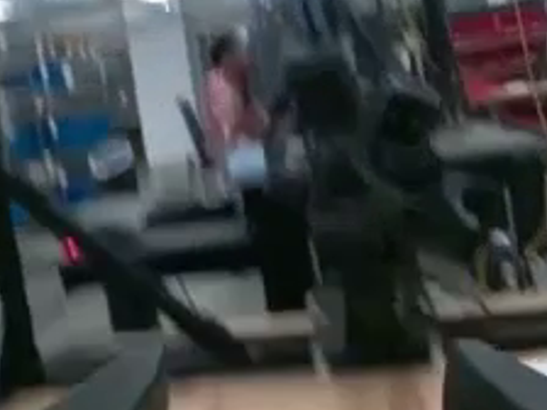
Q: Is it the spot at pixel 113,364 or the spot at pixel 10,301 that's closer to the camera?
Options: the spot at pixel 113,364 | the spot at pixel 10,301
A: the spot at pixel 113,364
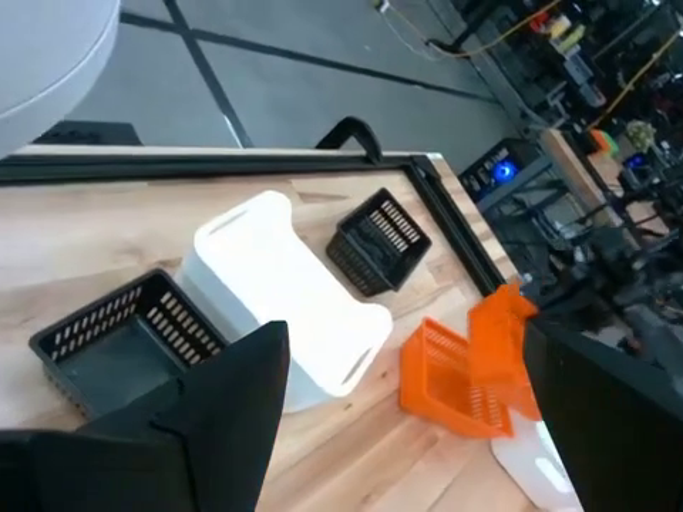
Q: Is it the spot at pixel 316,252 or the spot at pixel 309,76 that's closer to the camera?
Options: the spot at pixel 309,76 | the spot at pixel 316,252
A: the spot at pixel 316,252
